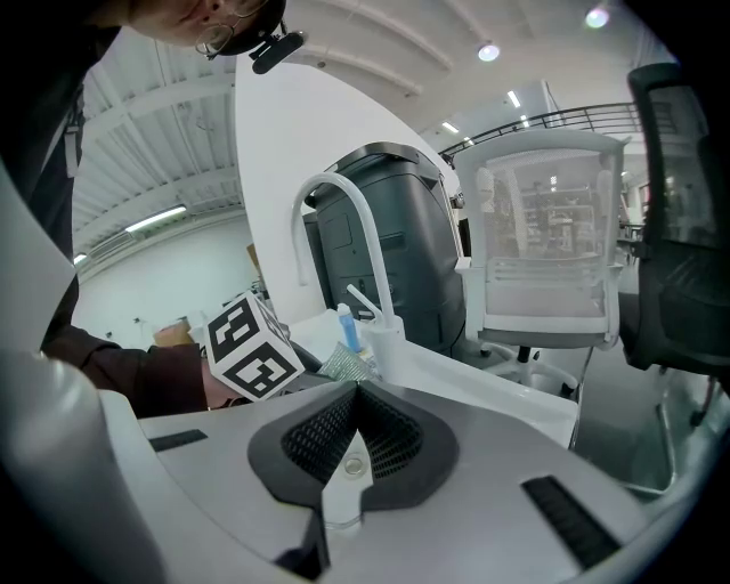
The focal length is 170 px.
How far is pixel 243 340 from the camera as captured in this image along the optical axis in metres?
0.125

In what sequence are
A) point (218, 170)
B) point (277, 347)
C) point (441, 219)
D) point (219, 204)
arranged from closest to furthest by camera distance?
point (277, 347) < point (441, 219) < point (218, 170) < point (219, 204)

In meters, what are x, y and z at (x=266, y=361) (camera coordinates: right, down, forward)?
(-0.080, 0.054, 0.136)

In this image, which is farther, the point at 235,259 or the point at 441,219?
the point at 235,259

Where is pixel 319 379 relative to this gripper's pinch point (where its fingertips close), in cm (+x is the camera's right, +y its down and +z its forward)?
(-5.0, 6.6, 13.3)

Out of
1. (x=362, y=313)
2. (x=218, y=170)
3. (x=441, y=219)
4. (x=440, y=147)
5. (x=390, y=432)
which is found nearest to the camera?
(x=390, y=432)

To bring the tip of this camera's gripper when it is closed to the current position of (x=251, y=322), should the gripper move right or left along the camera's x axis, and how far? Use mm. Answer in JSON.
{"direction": "left", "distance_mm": 85}

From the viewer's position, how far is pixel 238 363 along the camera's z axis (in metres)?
0.123

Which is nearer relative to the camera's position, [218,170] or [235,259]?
[218,170]

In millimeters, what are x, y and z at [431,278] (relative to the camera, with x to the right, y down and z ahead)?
(242, -66, 540)

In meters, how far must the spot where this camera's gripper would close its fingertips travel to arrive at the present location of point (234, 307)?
0.130

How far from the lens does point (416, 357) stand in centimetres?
29.2

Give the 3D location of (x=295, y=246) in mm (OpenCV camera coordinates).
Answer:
(-128, -107, 336)

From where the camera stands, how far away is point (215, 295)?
302.5cm

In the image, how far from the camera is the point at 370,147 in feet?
1.390

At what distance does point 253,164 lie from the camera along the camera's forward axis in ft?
1.989

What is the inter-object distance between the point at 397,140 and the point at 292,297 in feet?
8.937

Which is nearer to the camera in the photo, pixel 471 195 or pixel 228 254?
pixel 471 195

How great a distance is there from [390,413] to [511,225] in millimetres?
513

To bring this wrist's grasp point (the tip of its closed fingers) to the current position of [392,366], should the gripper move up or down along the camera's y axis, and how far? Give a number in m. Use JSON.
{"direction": "down", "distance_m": 0.048}

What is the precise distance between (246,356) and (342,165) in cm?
61.0

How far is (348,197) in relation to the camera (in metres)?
0.584

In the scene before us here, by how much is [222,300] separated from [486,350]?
4.268 metres

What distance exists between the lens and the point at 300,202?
11.15 inches

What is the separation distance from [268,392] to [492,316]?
537mm

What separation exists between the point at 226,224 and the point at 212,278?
119.1 centimetres

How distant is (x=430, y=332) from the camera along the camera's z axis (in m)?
0.580
